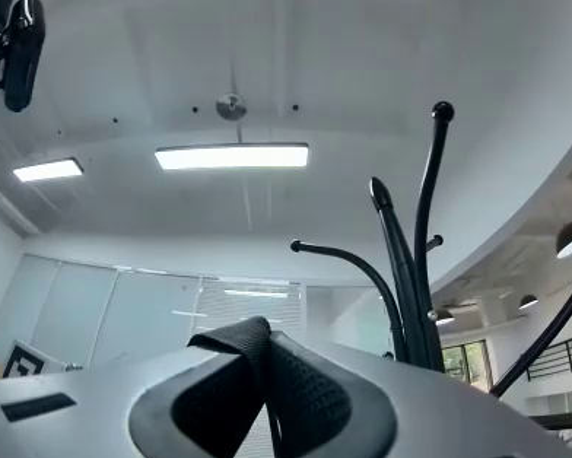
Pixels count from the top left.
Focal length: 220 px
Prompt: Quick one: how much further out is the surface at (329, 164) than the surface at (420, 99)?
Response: 0.75 meters

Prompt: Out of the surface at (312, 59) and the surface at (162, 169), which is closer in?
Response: the surface at (312, 59)

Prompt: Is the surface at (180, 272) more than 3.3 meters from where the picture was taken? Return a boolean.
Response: false

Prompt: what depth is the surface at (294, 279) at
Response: 2.36 meters

